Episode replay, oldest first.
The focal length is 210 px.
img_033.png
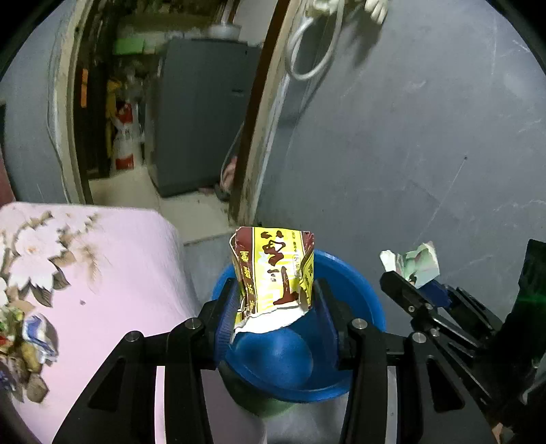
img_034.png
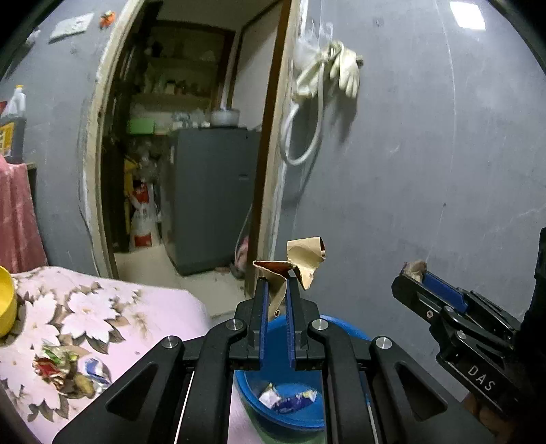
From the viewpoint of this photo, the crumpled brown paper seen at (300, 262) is 14 centimetres away.
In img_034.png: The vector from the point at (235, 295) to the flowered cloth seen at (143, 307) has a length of 86 centimetres.
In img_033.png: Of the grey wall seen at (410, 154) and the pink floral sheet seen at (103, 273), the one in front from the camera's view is the pink floral sheet.
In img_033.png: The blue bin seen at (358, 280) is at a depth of 35 centimetres.
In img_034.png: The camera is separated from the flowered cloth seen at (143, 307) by 27 centimetres.
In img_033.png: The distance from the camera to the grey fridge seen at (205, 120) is 89 centimetres.
